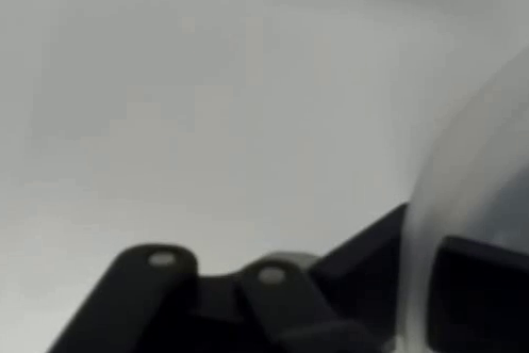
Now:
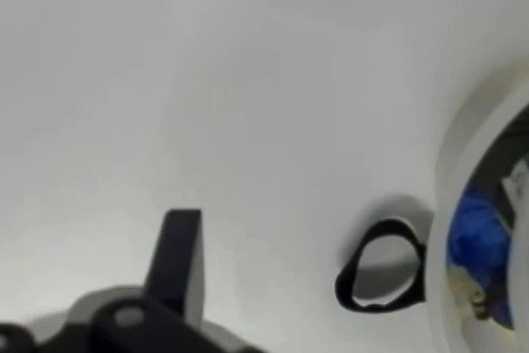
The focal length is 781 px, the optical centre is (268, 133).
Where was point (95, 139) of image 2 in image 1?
[69, 216]
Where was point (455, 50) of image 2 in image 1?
[425, 112]
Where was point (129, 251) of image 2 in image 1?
hidden
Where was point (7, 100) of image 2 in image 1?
out of view
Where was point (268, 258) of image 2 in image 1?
hidden
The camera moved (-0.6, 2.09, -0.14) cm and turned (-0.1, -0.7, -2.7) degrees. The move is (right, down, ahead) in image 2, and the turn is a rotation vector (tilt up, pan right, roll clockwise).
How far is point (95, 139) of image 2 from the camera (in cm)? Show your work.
In image 1: (69, 216)
Lens distortion: small
Without the rotation = (69, 216) rotated by (0.1, 0.7, 2.7) degrees = (76, 205)
Disparity in y = 205 - 139 = 66 px
Pixels from centre = 205 - 133 = 72 px
Depth = (focal length · move down - pixels from centre · move ahead) / disparity = (781 · 2.09 - 72 · (-0.14)) / 66 = (1632.29 - (-10.08)) / 66 = 1642.37 / 66 = 24.9 cm
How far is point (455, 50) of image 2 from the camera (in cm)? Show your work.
In image 1: (425, 112)
Lens distortion: small
Without the rotation = (425, 112) rotated by (0.1, 0.7, 2.7) degrees = (436, 118)
Disparity in y = 118 - 50 = 68 px
Pixels from centre = 118 - 133 = -15 px
Depth = (focal length · move down - pixels from centre · move ahead) / disparity = (781 · 2.09 - (-15) · (-0.14)) / 68 = (1632.29 - 2.1) / 68 = 1630.19 / 68 = 24.0 cm
